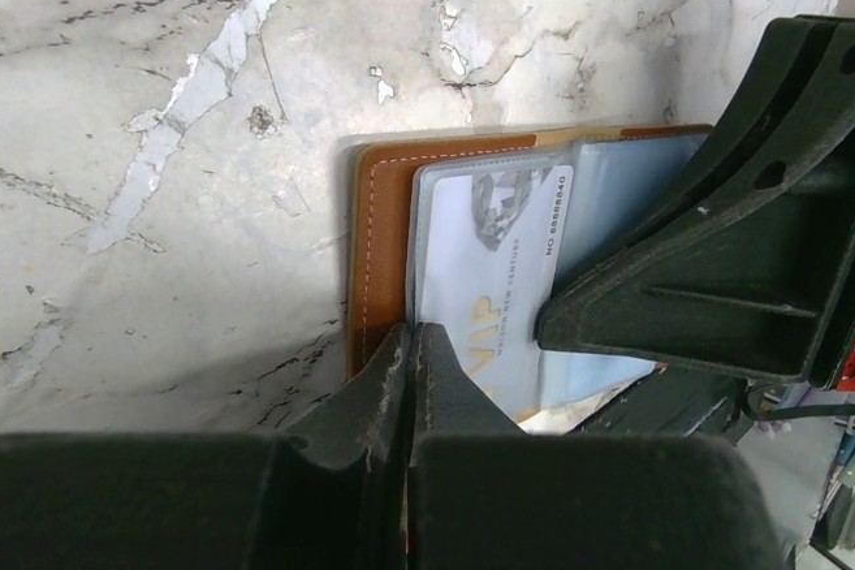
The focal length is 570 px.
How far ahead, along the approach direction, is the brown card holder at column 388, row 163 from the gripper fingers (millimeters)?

20 millimeters

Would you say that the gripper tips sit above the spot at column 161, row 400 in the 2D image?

Yes

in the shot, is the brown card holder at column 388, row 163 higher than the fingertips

Yes

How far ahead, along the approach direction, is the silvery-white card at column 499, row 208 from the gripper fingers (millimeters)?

27 millimeters

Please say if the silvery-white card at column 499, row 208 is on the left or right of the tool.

Right

